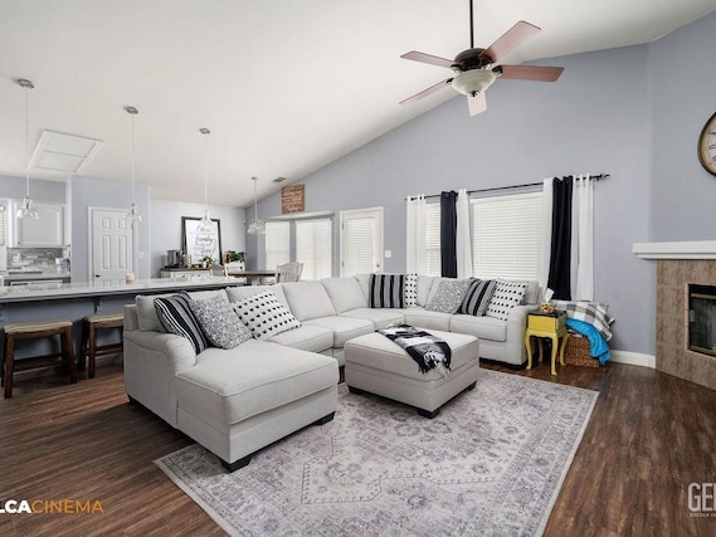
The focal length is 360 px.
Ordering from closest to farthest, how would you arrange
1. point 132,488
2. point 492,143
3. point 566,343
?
point 132,488 < point 566,343 < point 492,143

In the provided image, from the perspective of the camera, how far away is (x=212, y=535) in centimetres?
157

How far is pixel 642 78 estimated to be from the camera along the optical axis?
3913mm

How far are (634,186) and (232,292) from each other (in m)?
4.39

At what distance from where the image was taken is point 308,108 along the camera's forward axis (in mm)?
4897

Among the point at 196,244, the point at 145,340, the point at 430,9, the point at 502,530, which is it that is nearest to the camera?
the point at 502,530

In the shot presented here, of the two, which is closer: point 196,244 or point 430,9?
point 430,9

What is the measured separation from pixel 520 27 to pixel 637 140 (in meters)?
2.80

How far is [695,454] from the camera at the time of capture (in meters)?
2.18

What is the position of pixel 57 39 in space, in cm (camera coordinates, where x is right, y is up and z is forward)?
(-254, 194, 307)

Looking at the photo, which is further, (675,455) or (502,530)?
(675,455)

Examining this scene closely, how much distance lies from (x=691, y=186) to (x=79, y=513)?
5.28 m

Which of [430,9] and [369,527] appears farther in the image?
[430,9]

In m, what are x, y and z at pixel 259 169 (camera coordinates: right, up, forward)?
(-1.79, 1.81, 6.62)

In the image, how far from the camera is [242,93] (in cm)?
430

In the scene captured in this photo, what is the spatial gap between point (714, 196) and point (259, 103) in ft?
16.1

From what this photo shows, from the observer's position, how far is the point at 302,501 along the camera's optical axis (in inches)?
70.1

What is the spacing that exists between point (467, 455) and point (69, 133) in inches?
223

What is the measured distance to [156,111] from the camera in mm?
4382

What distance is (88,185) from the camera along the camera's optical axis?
5975 millimetres

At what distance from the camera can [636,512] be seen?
5.59 ft

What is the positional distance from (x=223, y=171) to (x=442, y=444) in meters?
5.82

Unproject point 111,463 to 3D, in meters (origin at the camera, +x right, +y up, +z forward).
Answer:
(-1.44, -1.14, 2.12)
